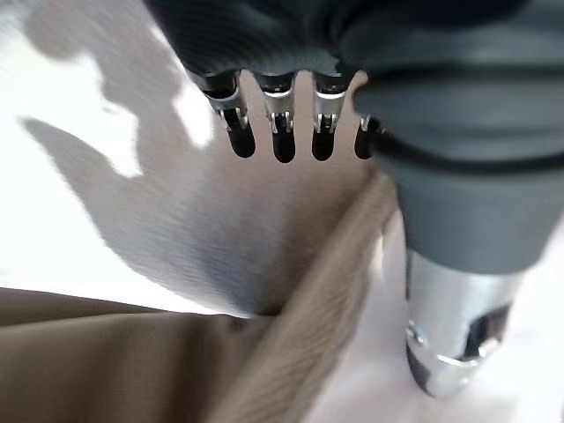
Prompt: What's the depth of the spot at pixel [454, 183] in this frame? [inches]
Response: 3

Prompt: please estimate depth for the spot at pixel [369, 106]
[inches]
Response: 3

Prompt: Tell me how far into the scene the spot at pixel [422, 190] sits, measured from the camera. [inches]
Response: 3

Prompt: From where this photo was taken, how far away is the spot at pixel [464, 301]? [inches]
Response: 4

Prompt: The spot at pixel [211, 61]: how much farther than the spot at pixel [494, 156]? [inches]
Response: 1

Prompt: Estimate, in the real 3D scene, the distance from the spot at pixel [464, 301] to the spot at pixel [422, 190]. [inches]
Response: 2

